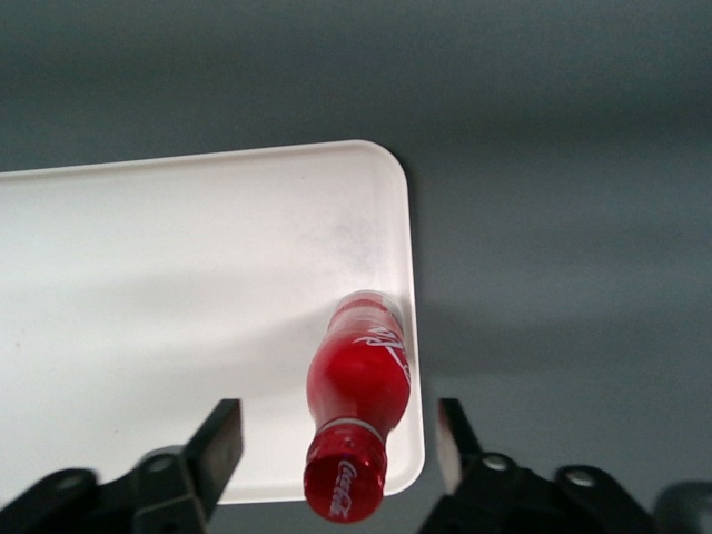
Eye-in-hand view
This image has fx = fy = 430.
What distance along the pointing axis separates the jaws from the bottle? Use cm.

3.1 cm

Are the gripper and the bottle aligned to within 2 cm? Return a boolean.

True

